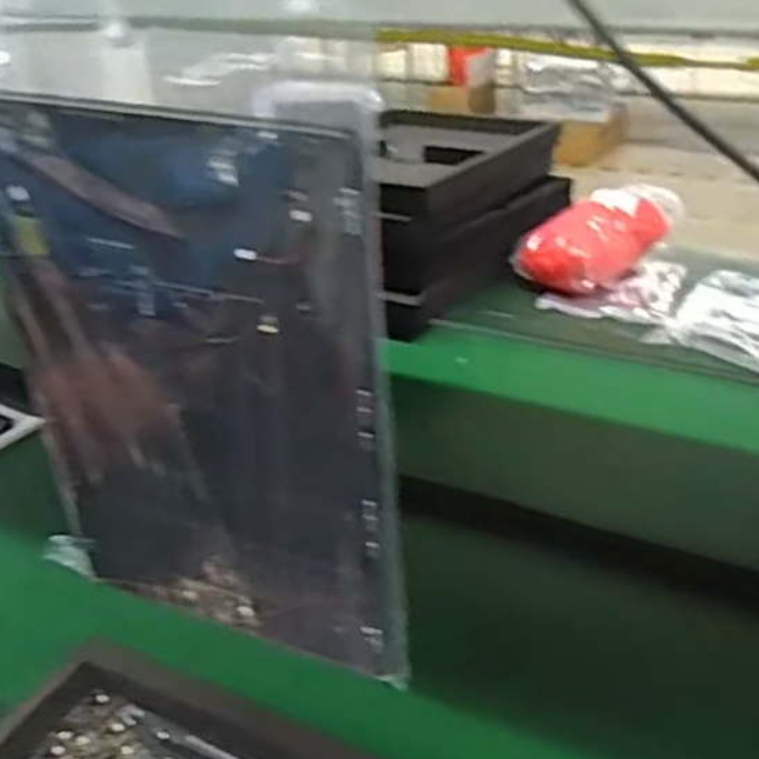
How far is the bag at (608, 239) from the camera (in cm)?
114.6
